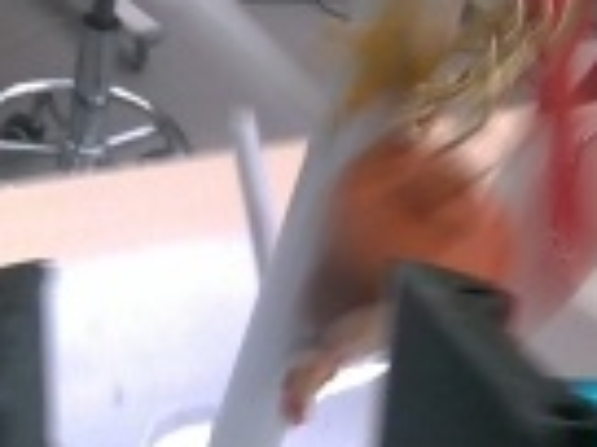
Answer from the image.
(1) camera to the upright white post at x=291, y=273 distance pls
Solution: approximately 0.7 feet
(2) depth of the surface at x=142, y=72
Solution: approximately 5.7 feet
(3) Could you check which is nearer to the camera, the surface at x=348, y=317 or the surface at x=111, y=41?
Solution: the surface at x=348, y=317
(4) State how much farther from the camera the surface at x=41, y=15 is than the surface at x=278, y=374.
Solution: approximately 5.4 feet
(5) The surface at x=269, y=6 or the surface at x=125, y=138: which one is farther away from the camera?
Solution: the surface at x=269, y=6
